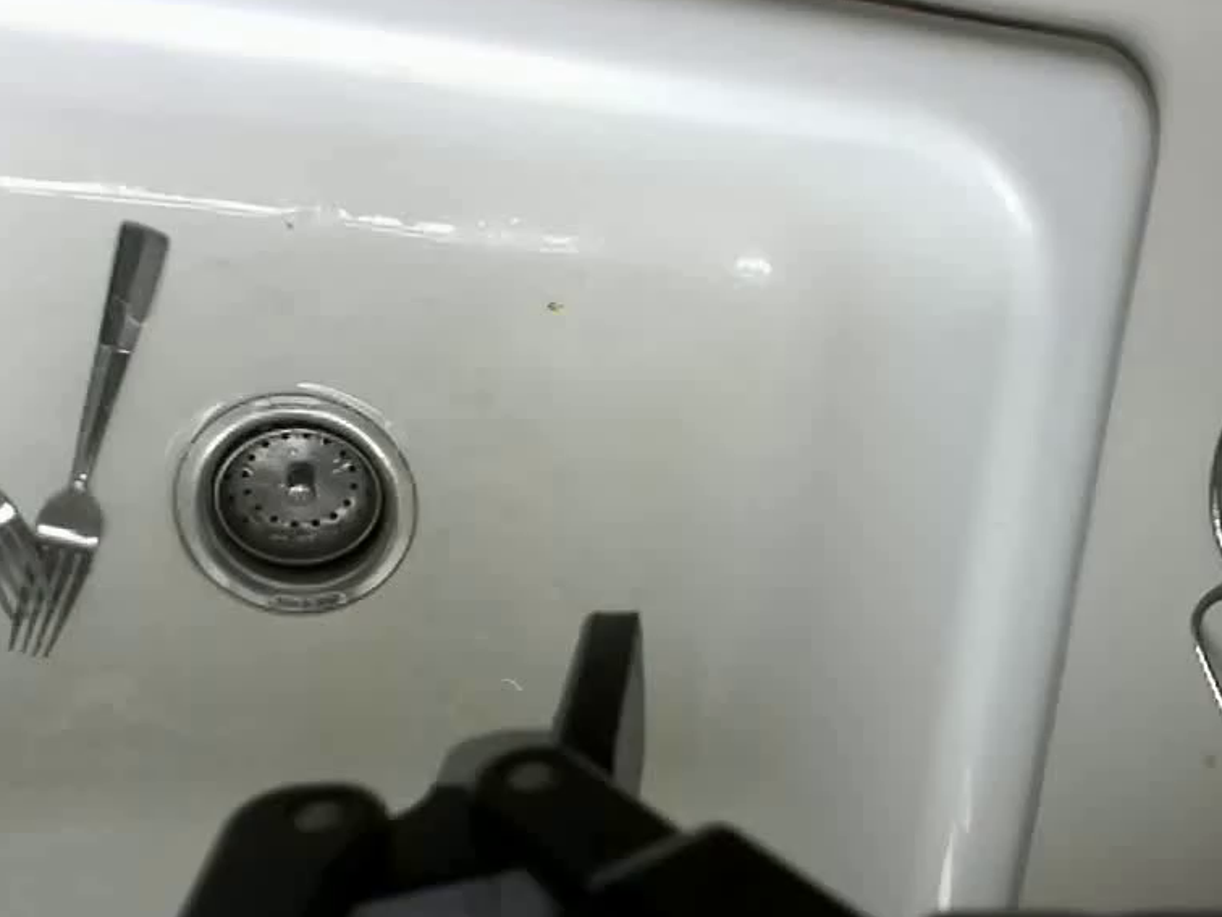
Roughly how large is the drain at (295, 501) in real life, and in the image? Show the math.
True size ≈ 11.4 cm
Edges: (176, 524), (412, 480)
Size in pixels = √((412 - 176)² + (524 - 480)²) = 240 px
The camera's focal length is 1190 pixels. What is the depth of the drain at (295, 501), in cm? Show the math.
Depth = focal length · true size / size in pixels = 1190 · 11.4 / 240 = 56.5 cm
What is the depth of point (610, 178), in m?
0.57
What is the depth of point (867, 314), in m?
0.57
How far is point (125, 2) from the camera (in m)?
0.42
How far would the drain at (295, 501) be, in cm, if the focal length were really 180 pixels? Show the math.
Depth = focal length · true size / size in pixels = 180 · 11.4 / 240 = 8.6 cm
